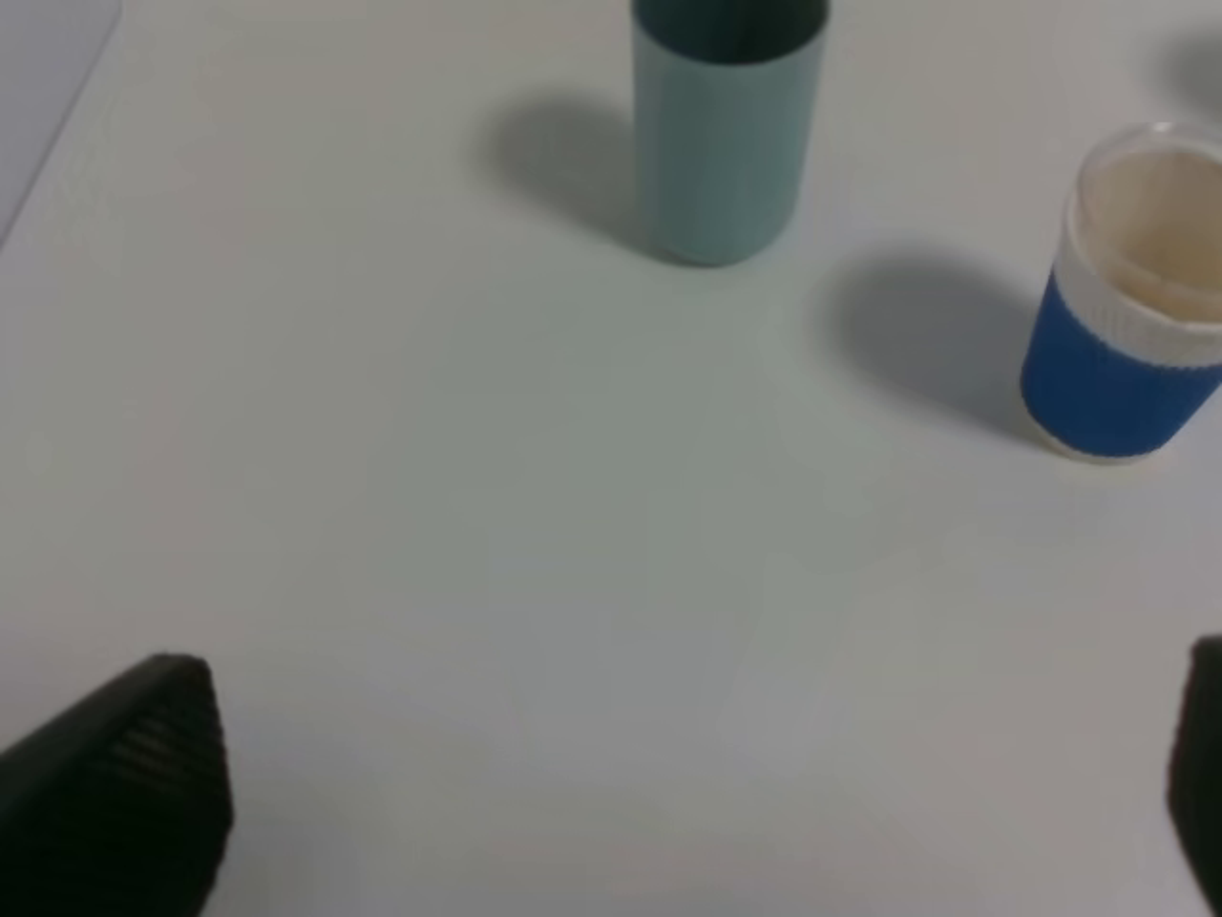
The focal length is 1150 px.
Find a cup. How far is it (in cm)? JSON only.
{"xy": [728, 67], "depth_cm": 35.7}
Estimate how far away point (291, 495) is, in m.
0.391
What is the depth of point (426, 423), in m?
0.406
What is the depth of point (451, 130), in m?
0.479
